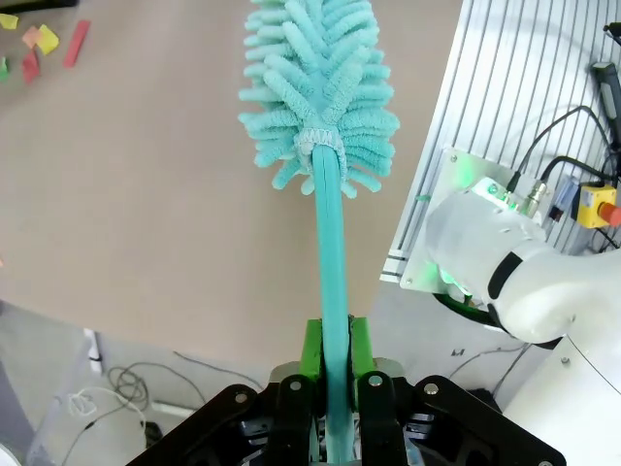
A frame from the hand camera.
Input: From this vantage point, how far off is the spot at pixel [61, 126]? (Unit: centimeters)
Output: 29.6
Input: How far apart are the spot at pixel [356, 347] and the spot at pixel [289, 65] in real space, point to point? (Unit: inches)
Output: 4.5
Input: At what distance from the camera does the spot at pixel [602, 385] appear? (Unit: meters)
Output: 0.193
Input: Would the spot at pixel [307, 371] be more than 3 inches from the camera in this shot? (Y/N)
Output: Y
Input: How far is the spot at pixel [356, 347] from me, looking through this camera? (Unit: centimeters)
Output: 12.2
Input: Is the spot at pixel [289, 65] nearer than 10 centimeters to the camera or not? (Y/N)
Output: N
